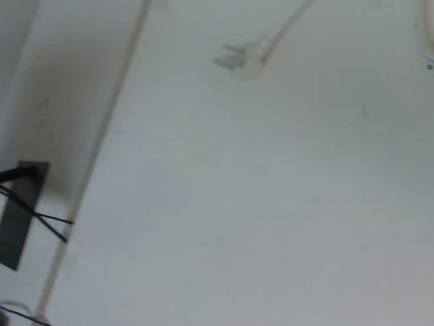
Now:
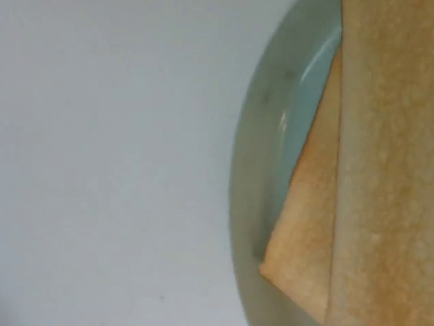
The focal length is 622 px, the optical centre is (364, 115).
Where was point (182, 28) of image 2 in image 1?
[392, 161]
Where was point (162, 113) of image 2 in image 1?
[370, 227]
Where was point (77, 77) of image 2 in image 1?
[290, 194]
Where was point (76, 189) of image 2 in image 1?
[283, 285]
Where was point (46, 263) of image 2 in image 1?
out of view
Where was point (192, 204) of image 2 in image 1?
[395, 302]
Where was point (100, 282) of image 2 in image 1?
out of view
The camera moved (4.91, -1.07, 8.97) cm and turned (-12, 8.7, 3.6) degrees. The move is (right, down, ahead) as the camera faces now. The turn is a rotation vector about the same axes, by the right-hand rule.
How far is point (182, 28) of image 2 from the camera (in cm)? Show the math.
In image 1: (392, 161)
Lens distortion: small
With the camera's turn undone = (392, 161) rotated by (12, -8.7, -3.6) degrees = (296, 31)
Parallax in x = 296 − 182 = 114 px
Pixels from centre = 296 − 364 = -68 px
Depth = (focal length × move right − pixels from centre × move ahead) / parallax = (622 × 4.91 − (-68) × 8.97) / 114 = (3054.02 − (-609.96)) / 114 = 3663.98 / 114 = 32.1 cm
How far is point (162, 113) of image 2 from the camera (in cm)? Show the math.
In image 1: (370, 227)
Lens distortion: small
With the camera's turn undone = (370, 227) rotated by (12, -8.7, -3.6) degrees = (278, 98)
Parallax in x = 278 − 162 = 116 px
Pixels from centre = 278 − 364 = -86 px
Depth = (focal length × move right − pixels from centre × move ahead) / parallax = (622 × 4.91 − (-86) × 8.97) / 116 = (3054.02 − (-771.42)) / 116 = 3825.44 / 116 = 33.0 cm
